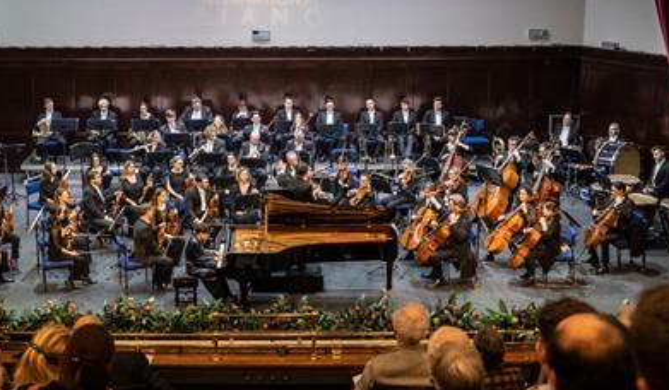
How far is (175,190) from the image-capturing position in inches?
608

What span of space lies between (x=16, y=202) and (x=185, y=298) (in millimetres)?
6044

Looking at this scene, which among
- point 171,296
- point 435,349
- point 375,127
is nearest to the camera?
point 435,349

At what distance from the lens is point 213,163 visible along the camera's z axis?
17.0m

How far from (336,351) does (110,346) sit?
405 centimetres

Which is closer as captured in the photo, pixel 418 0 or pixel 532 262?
pixel 532 262

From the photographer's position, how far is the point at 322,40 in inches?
880

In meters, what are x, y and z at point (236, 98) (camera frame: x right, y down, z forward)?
(-2.03, -2.02, 22.37)

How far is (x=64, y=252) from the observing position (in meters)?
13.3

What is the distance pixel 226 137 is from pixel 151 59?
4.38 m

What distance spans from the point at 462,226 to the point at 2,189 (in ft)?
20.4

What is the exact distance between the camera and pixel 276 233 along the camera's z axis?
12913 millimetres

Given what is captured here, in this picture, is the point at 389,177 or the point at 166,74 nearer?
the point at 389,177

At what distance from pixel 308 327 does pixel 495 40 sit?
14.6m

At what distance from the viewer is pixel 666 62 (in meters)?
18.8

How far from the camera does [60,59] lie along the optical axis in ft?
71.4

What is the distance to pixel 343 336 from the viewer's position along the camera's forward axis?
834cm

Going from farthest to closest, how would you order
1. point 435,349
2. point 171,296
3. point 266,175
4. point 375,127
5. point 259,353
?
point 375,127 > point 266,175 > point 171,296 > point 259,353 > point 435,349

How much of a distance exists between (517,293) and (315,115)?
30.6ft

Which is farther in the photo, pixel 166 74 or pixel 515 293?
pixel 166 74

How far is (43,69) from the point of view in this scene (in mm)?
21749

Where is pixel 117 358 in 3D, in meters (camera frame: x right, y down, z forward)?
(-1.22, 0.92, 6.02)

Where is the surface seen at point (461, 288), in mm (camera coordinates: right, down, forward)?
(1573, 1163, 13664)
